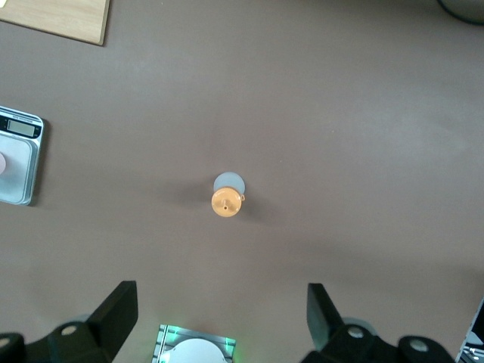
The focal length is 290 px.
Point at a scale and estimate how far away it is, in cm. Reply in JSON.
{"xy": [20, 128], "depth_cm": 62.5}
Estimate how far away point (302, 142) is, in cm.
66.3
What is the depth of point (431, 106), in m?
0.655
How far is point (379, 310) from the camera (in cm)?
73.5
